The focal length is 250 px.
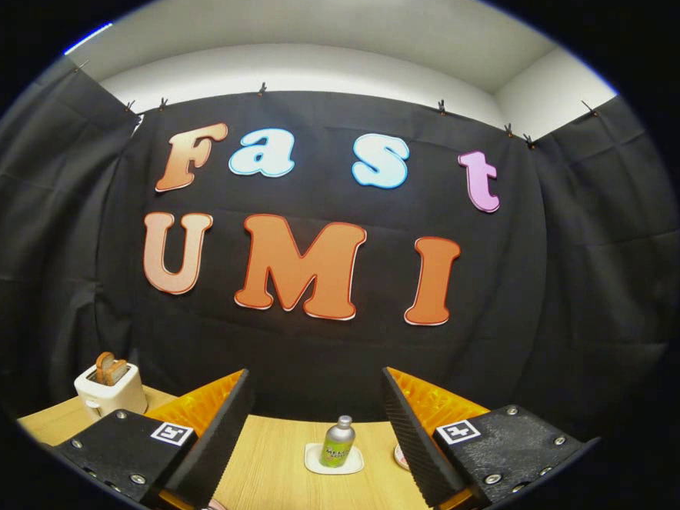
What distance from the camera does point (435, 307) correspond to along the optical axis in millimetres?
697

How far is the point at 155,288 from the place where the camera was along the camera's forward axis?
67.3cm

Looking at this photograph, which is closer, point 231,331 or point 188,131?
point 231,331

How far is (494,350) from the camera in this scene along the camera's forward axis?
2.249 feet

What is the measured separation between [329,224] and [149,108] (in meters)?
1.161

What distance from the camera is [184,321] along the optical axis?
667 mm

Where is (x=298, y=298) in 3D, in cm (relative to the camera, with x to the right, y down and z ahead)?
(-11.6, 13.7, 68.4)

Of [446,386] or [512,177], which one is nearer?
[446,386]

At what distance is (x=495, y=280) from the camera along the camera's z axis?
71.6 centimetres

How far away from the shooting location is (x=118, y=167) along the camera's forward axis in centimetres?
69.5

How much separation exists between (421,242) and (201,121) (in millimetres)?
959

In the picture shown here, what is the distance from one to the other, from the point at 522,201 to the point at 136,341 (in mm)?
1576

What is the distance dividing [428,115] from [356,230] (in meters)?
0.623

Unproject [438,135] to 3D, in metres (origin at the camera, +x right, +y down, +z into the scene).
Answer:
(0.364, -0.502, 0.771)

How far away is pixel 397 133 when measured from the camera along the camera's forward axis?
0.764 meters

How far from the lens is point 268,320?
0.676 meters
